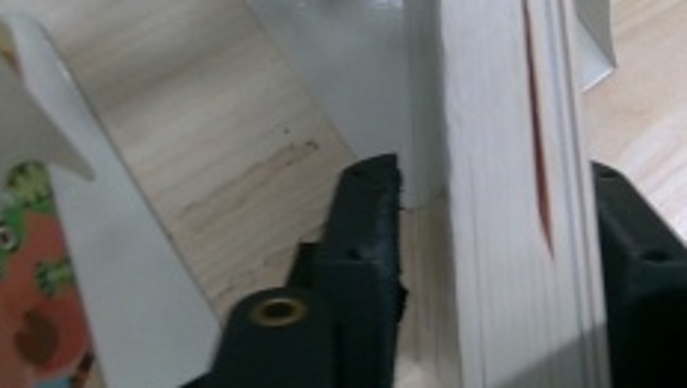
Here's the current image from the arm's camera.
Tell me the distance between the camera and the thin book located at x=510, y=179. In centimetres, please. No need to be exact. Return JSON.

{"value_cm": 7}

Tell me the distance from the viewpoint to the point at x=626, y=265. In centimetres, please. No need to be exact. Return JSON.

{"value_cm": 7}

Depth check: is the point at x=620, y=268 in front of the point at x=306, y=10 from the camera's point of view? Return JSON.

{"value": true}

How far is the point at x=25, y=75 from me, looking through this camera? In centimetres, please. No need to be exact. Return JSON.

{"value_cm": 20}

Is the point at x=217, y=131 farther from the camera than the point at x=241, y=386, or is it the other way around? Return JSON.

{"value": "point at x=217, y=131"}

